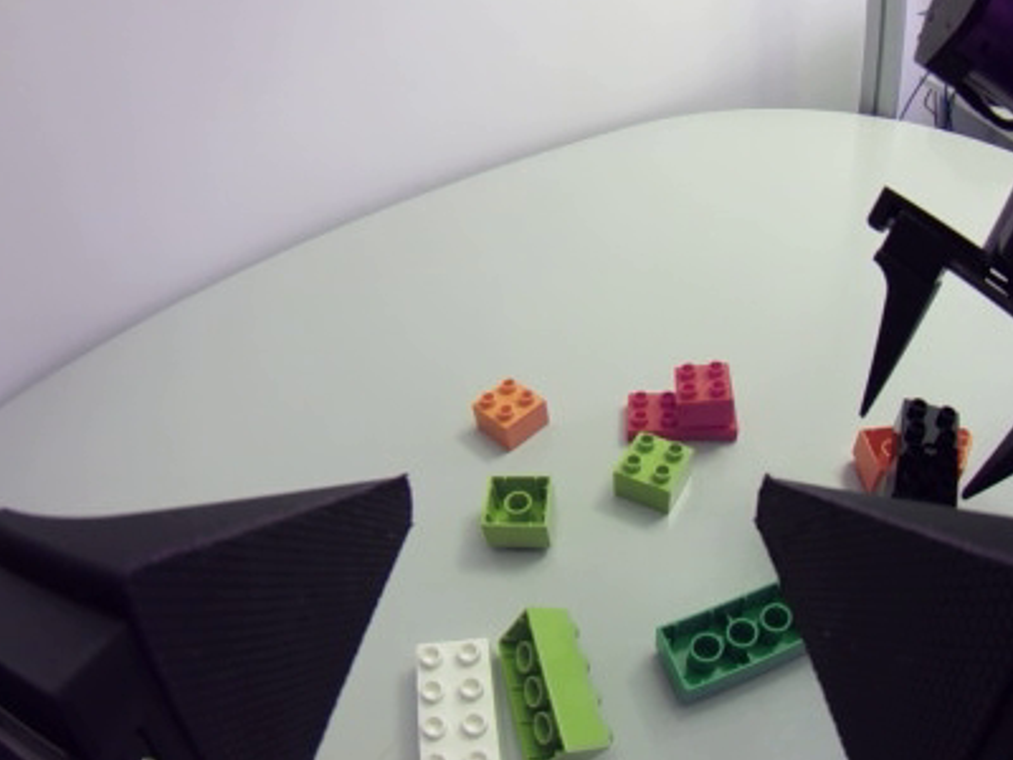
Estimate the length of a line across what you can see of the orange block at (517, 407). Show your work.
Physical span ≈ 3.7 cm
Opposite edges: (485, 432), (535, 393)
Span in the image = √((535 − 485)² + (432 − 393)²) = 63 px
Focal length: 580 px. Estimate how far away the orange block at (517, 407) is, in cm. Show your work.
Distance = focal length × physical span ÷ span in the image = 580 × 3.7 ÷ 63 = 34.1 cm
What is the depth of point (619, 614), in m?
0.238
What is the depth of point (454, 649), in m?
0.209
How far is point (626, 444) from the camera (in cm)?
32.3
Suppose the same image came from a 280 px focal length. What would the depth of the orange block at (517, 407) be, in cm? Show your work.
Distance = focal length × physical span ÷ span in the image = 280 × 3.7 ÷ 63 = 16.4 cm
